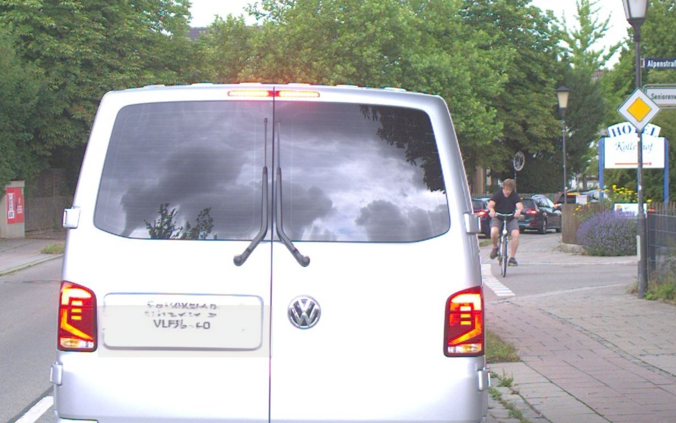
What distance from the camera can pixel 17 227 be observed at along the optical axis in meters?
51.3

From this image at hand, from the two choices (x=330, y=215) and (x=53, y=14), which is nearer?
(x=330, y=215)

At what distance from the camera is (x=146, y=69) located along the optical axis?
5428 cm

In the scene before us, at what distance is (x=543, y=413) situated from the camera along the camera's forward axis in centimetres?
1320

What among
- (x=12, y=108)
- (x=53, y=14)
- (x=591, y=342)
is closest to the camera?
(x=591, y=342)

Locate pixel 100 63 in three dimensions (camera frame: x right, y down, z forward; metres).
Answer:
(-6.83, -4.22, 54.11)

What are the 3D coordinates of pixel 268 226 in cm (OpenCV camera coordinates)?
(-28, 6, 762)

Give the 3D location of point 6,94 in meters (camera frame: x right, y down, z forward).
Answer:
(-7.39, -2.59, 41.78)

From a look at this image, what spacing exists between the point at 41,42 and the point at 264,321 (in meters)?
44.9

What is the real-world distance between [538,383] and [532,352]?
222cm

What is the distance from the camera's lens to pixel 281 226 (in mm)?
7623

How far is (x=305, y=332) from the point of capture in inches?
296

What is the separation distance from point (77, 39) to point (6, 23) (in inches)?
162

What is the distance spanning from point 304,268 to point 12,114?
42.4 metres

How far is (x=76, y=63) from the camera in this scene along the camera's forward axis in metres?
53.3

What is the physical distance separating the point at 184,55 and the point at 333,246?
1900 inches

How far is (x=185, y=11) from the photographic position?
58871 mm

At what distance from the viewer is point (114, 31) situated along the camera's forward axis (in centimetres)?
5319

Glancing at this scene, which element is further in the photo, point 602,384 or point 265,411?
point 602,384

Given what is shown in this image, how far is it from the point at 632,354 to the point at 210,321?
32.7 ft

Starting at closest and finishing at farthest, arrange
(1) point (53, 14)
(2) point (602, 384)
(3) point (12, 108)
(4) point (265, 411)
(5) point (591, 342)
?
(4) point (265, 411) < (2) point (602, 384) < (5) point (591, 342) < (3) point (12, 108) < (1) point (53, 14)

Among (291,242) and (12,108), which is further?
(12,108)

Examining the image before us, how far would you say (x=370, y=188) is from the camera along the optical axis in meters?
7.58
